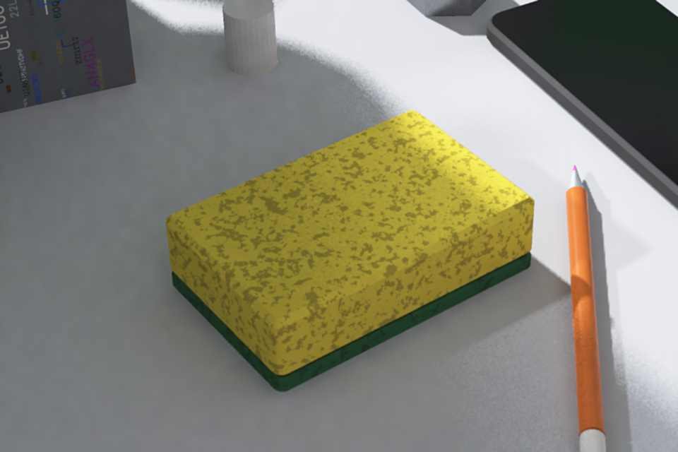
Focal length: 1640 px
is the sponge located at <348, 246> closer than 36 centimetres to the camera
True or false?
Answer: false
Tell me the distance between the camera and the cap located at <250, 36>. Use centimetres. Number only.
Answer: 62.0
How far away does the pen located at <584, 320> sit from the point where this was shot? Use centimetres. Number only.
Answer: 50.7
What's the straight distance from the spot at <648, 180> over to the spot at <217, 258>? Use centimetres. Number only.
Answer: 16.3
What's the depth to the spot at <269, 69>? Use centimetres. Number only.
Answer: 63.3
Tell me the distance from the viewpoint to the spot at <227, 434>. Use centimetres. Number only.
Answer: 48.3
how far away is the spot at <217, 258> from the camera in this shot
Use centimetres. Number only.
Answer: 50.1
